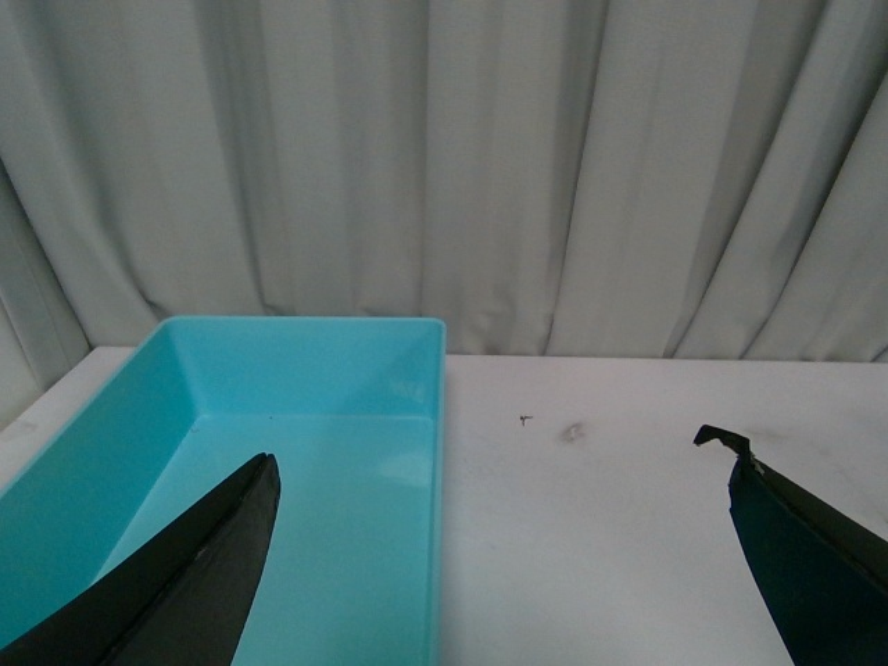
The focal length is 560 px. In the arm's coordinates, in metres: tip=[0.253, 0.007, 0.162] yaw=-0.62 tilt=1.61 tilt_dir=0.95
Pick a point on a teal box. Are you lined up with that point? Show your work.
Teal box: at (437, 416)
Going straight down, the gripper lands: below the image
Gap right in the image ≈ -0.007 m
Gap up in the image ≈ 0.243 m
Image right, in the arm's axes = (cos(yaw), sin(yaw)) = (cos(-0.62), sin(-0.62)) = (0.814, -0.581)
Image up, in the arm's axes = (-sin(yaw), cos(yaw)) = (0.581, 0.814)
Move = gap right × image right + gap up × image up = -0.007 × (0.814, -0.581) + 0.243 × (0.581, 0.814) = (0.135, 0.202) m
New position = tip + move = (0.253, 0.007) + (0.135, 0.202) = (0.388, 0.209) m
Distance to move = √(0.135² + 0.202²) = 0.243 m
Lined up (within 0.02 m)? 0.243 ≥ 0.02, so no
